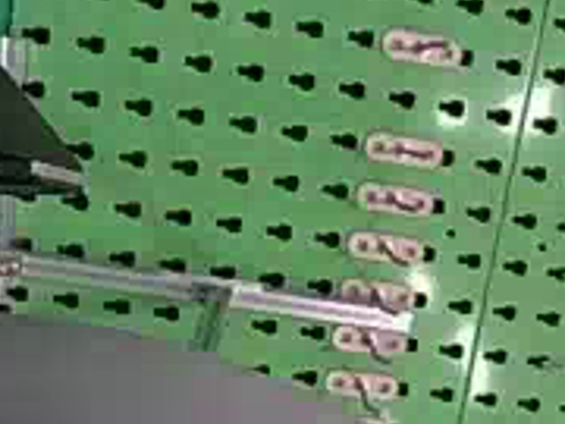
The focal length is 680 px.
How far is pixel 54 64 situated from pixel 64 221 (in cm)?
14.9

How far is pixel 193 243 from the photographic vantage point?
0.69 m

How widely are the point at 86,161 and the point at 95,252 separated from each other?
0.09 m

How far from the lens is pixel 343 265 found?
0.69 m

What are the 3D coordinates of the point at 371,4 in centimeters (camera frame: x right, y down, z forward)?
(8.7, -19.8, 65.7)

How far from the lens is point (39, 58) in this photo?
2.186 feet

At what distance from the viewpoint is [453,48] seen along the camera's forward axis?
2.172 ft

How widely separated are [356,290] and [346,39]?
250 millimetres

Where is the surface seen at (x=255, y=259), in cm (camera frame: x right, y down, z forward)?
(-2.5, 4.8, 69.2)

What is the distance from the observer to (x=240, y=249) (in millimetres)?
691

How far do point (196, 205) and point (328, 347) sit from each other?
19.9cm

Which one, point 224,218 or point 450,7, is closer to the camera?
point 450,7

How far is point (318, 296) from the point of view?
2.247ft

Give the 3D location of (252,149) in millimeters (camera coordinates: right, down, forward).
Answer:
(-27, -60, 676)

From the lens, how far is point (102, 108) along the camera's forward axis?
0.67m

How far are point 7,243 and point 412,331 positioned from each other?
0.41 meters

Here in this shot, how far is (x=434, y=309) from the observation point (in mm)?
698

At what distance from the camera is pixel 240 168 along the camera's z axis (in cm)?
70.5

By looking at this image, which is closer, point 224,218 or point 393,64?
point 393,64

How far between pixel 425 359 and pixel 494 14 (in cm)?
35.9
